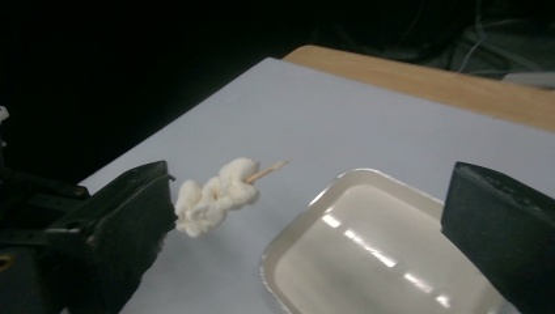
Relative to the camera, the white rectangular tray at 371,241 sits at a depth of 9.7 inches.
